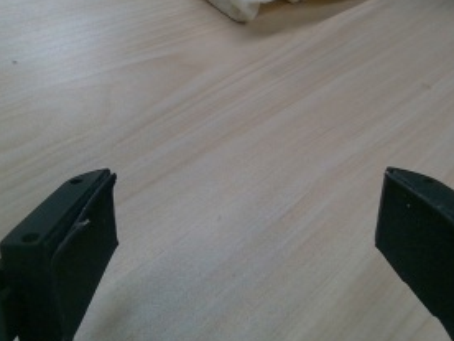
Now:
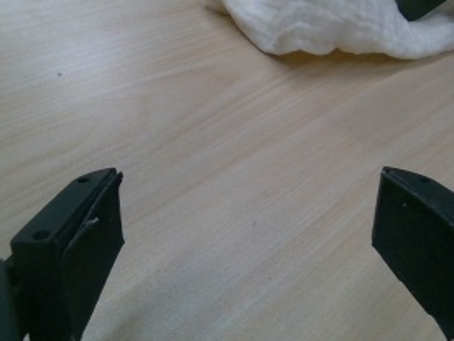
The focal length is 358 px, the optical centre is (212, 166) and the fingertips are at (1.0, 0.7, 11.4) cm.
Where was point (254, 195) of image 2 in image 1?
[220, 188]
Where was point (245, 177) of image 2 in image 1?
[212, 169]
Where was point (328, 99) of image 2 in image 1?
[299, 88]
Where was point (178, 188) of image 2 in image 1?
[141, 182]
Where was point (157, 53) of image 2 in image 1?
[121, 40]
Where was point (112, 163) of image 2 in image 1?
[71, 157]
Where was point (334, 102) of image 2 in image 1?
[305, 91]
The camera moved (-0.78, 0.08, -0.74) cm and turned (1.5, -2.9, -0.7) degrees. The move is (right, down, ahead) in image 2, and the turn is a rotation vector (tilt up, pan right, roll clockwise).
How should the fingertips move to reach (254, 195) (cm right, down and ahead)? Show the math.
Same point in image 1: (220, 188)
Lens distortion: small
Corrected for the turn = (220, 188) rotated by (-1.5, 2.9, 0.7) degrees = (238, 198)
Shift in x = 238 − 254 = -16 px
Pixels from centre = 238 − 212 = 26 px
Depth = (focal length × move right − pixels from centre × move ahead) / shift = (358 × (-0.78) − 26 × (-0.74)) / (-16) = (-279.24 − (-19.24)) / (-16) = -260 / (-16) = 16.2 cm
Right of the camera = (x − centre x) × depth / focal length = (254 − 212) × 16.2 / 358 = 1.9 cm
Down from the camera = (y − centre y) × depth / focal length = (195 − 166) × 16.2 / 358 = 1.3 cm
From the fingertips = (right, down, depth) − fingertips = (1.9, 1.3, 16.2) − (1.0, 0.7, 11.4) = (0.9, 0.6, 4.8) cm
Between the fingers? no
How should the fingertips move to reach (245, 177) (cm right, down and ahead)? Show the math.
Same point in image 1: (212, 169)
Lens distortion: small
Corrected for the turn = (212, 169) rotated by (-1.5, 2.9, 0.7) degrees = (230, 178)
Shift in x = 230 − 245 = -15 px
Pixels from centre = 230 − 212 = 18 px
Depth = (focal length × move right − pixels from centre × move ahead) / shift = (358 × (-0.78) − 18 × (-0.74)) / (-15) = (-279.24 − (-13.32)) / (-15) = -265.92 / (-15) = 17.7 cm
Right of the camera = (x − centre x) × depth / focal length = (245 − 212) × 17.7 / 358 = 1.6 cm
Down from the camera = (y − centre y) × depth / focal length = (177 − 166) × 17.7 / 358 = 0.5 cm
From the fingertips = (right, down, depth) − fingertips = (1.6, 0.5, 17.7) − (1.0, 0.7, 11.4) = (0.6, -0.2, 6.3) cm
Between the fingers? no
